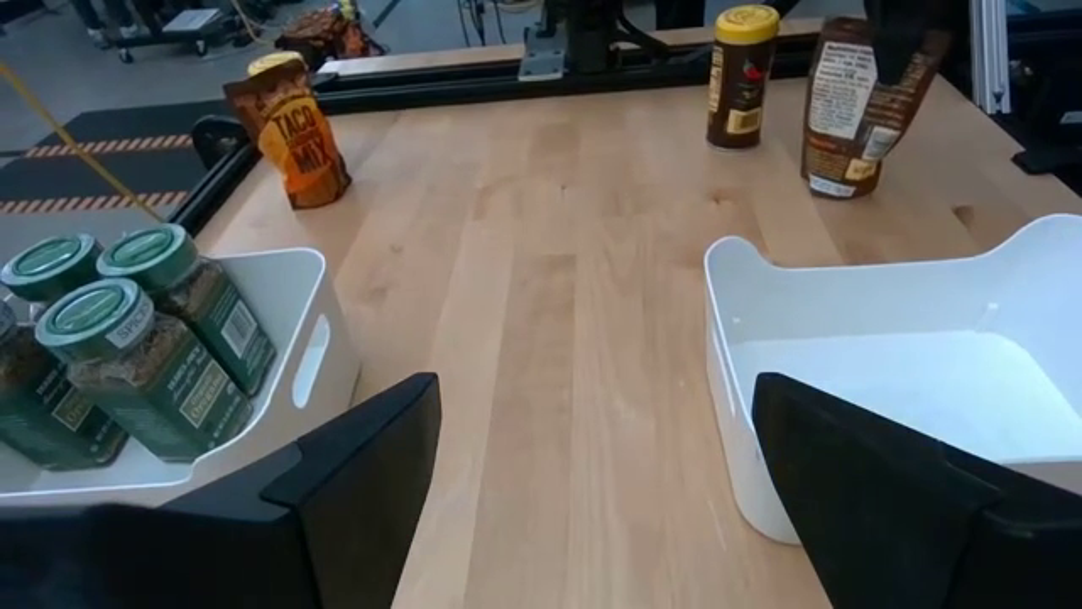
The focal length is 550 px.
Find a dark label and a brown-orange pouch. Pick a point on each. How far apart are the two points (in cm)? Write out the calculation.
Dark label: pixel (741, 76), depth ~ 44.7 cm
Brown-orange pouch: pixel (854, 110), depth ~ 38.4 cm
Offset across the image ~ 7.7 cm
Depth offset = 44.7 - 38.4 = 6.3 cm
Straight-line distance = sqrt(offset across the image**2 + depth offset**2) = sqrt(7.7**2 + 6.3**2) = 9.9 cm
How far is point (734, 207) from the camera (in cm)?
43.6
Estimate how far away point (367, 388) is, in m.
0.35
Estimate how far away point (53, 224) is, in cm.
234.7
